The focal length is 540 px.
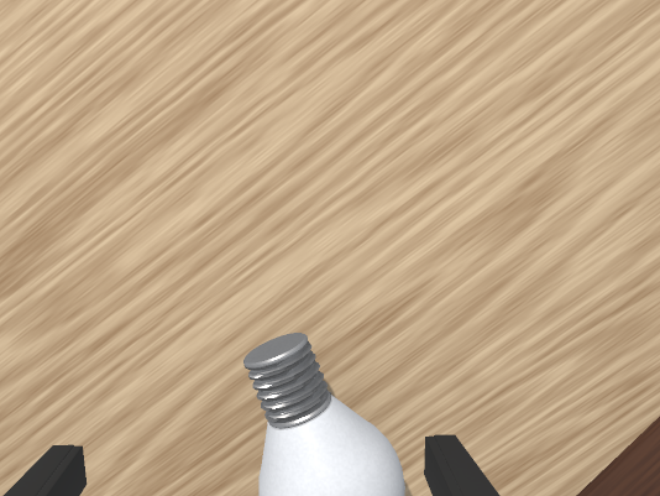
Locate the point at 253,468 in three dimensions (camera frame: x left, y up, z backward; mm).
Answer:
(22, -62, -151)

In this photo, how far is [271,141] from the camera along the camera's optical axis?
0.139m

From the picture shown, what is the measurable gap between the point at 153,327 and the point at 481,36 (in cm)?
11.3

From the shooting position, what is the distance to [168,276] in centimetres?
14.2

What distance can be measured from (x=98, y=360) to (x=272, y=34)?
0.319 ft

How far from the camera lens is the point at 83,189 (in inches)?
5.44

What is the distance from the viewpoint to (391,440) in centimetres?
15.1

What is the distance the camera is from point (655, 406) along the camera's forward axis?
6.03 inches

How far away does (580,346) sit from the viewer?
0.492 ft

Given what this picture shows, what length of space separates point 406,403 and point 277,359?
0.048m

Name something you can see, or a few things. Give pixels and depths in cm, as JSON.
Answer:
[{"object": "bulb", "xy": [320, 461], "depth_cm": 11.8}]

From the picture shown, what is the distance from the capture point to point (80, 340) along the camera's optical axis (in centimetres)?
14.4

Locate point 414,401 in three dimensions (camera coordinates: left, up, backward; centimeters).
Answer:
(-2.3, -4.3, -15.0)

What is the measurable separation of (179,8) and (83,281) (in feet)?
0.243

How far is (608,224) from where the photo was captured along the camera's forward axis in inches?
5.73
